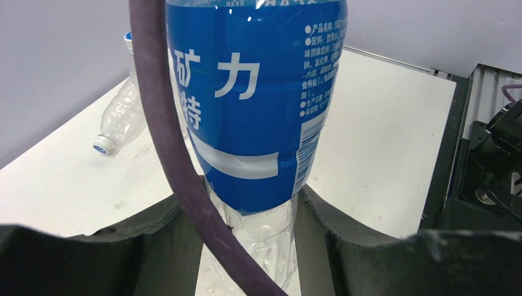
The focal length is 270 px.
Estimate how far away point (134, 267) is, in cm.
6.1
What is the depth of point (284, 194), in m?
0.10
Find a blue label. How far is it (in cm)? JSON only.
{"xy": [256, 55], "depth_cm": 6.9}
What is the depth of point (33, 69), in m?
0.49
